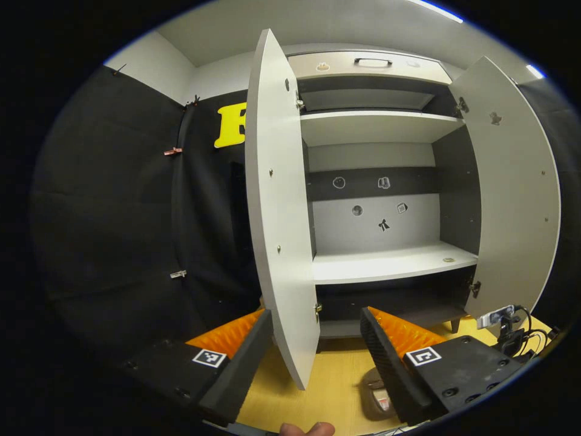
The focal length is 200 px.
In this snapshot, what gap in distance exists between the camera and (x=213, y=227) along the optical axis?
38.20 inches

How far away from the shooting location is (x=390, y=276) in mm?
388

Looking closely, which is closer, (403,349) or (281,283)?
(403,349)

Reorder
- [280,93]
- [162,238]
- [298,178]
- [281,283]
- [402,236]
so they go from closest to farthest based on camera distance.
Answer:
[281,283], [280,93], [298,178], [402,236], [162,238]

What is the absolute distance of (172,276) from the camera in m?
0.827

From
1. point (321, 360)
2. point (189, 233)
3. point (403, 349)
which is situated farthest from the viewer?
point (189, 233)

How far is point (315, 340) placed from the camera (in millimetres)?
369

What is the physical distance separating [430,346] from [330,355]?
0.565 metres

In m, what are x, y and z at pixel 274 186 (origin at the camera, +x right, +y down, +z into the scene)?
(-0.020, -0.042, 0.228)

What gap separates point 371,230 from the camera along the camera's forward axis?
2.151ft

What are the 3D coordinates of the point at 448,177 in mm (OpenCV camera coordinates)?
(537, -165, 490)

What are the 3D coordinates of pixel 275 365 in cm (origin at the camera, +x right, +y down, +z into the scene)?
(-6.7, 50.7, 42.5)

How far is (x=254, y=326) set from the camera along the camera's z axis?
0.116 metres

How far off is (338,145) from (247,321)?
0.697 meters

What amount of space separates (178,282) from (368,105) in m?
1.287

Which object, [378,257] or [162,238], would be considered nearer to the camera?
[378,257]

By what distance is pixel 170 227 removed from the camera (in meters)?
0.880

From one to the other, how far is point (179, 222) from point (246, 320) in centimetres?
96.1

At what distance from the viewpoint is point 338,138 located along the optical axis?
1.947ft

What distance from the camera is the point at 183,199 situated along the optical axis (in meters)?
0.924

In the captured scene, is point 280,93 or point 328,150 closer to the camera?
point 280,93

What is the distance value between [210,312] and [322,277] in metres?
0.884

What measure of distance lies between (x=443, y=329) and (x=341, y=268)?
486mm
